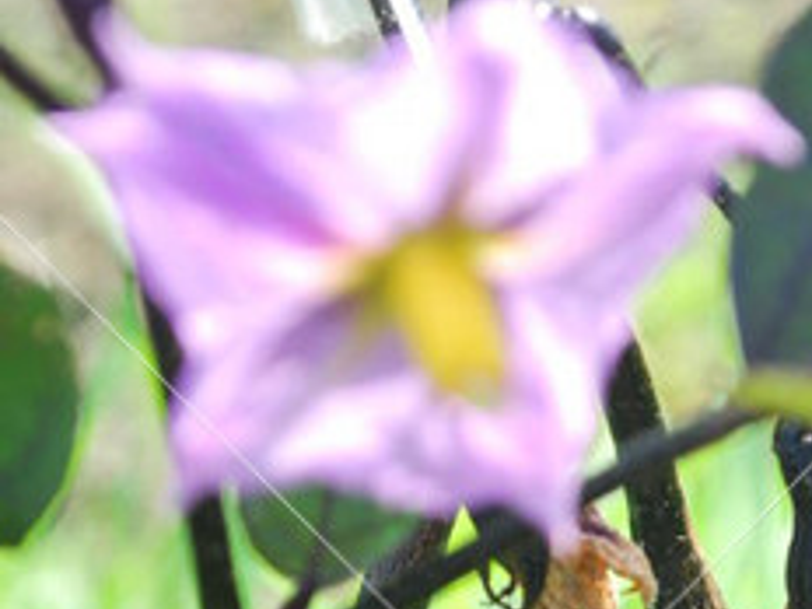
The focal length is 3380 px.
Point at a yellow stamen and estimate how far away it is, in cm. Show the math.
Location: (439, 309)
Edge pixels: (397, 243), (495, 393)
Span in the image = √((495 - 397)² + (393 - 243)²) = 179 px
Actual span ≈ 1.4 cm
Distance = focal length × actual span / span in the image = 3380 × 1.4 / 179 = 26.4 cm
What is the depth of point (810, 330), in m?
0.323
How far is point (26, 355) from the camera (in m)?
0.363
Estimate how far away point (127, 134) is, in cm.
26.0
